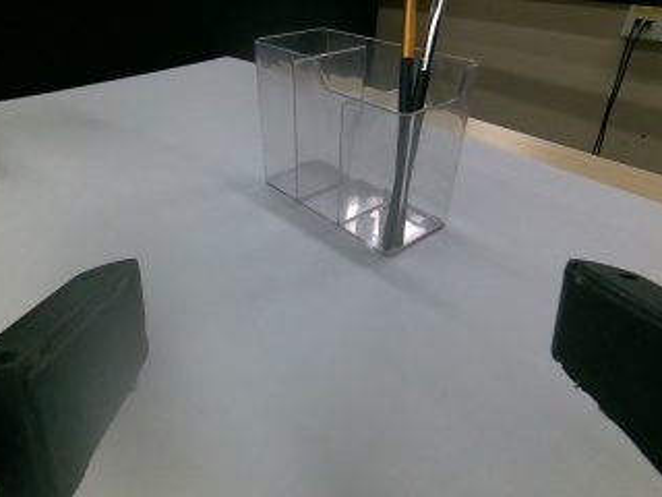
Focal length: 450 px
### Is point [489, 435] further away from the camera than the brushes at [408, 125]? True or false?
false

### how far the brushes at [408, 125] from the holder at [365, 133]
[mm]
26 mm

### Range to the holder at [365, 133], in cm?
23.4 cm

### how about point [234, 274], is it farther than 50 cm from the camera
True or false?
false

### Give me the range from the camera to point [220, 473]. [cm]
15.6 cm

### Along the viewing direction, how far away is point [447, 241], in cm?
27.6 cm

